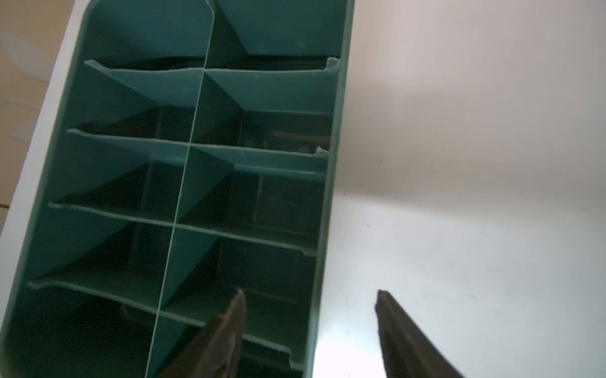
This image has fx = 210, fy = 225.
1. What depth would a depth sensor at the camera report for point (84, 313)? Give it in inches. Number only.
7.9
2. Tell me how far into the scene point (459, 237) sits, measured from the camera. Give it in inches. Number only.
7.1
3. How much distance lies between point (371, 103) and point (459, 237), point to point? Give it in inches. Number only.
5.4
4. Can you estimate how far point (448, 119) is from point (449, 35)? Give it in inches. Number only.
3.2
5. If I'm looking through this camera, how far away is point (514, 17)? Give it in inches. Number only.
7.7
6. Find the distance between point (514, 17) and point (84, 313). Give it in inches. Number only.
18.8
